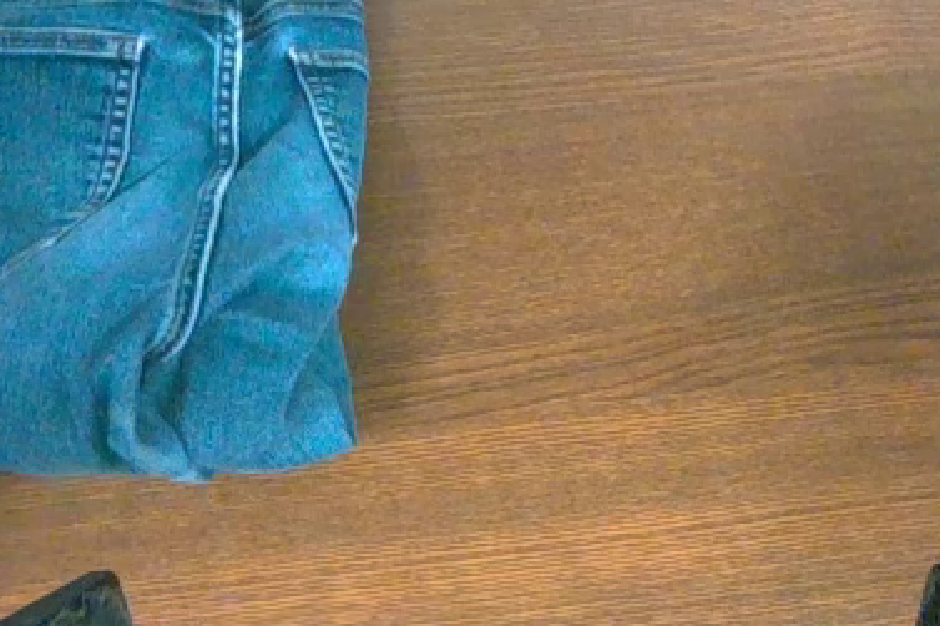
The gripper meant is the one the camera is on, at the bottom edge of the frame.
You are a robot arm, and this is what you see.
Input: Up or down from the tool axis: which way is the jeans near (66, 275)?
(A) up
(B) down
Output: (B) down
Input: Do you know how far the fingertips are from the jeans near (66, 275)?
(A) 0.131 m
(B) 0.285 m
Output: (B) 0.285 m
